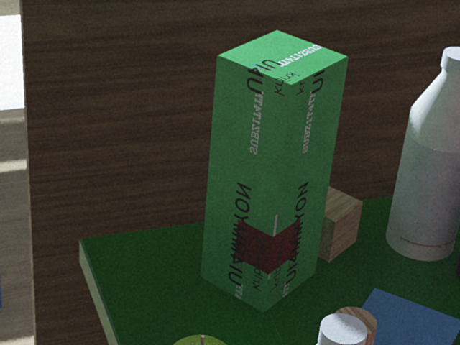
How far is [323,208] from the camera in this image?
2.659 feet

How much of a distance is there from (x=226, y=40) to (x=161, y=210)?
242 millimetres

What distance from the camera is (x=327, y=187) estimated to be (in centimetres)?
80.1

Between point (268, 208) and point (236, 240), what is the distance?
5.4cm

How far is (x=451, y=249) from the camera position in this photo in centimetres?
89.0

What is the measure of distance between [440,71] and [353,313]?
2.011 feet

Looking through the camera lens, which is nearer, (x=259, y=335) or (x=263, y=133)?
(x=263, y=133)

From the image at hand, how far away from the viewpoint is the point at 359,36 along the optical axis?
1156mm

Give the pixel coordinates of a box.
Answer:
(269,165)

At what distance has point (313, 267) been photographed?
843mm

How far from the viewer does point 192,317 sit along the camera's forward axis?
78.5 cm

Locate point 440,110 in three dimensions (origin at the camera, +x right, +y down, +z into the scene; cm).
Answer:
(18.5, -5.5, 81.2)

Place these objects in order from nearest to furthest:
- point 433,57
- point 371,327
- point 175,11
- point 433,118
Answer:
point 371,327, point 433,118, point 175,11, point 433,57

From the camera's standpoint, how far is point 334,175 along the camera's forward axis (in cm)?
126.0

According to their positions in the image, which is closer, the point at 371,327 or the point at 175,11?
the point at 371,327

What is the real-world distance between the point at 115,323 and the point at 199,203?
0.447 meters

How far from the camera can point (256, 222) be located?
76.2cm

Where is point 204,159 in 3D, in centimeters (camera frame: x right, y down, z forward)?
(-3.2, -1.6, 117.2)
